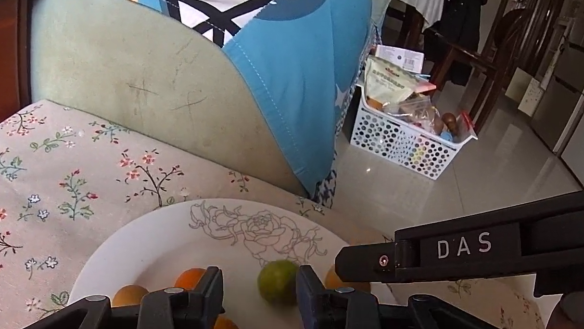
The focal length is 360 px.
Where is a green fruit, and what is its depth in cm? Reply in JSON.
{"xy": [278, 276], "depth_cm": 20.9}
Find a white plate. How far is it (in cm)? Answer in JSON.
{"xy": [235, 237], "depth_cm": 24.7}
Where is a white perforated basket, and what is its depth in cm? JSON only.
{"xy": [382, 135], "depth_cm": 112.6}
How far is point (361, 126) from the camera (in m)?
1.143
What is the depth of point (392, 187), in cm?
109.3
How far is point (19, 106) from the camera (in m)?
0.320
